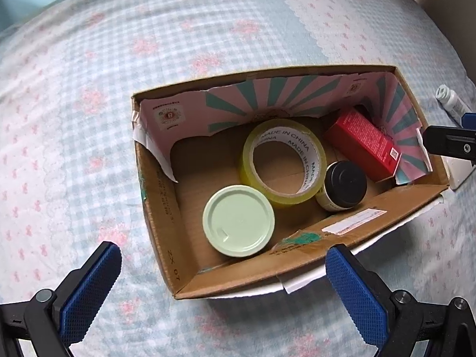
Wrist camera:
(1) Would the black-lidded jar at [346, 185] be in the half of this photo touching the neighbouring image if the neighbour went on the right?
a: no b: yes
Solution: b
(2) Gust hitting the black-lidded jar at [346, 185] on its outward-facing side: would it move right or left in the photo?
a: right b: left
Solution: b
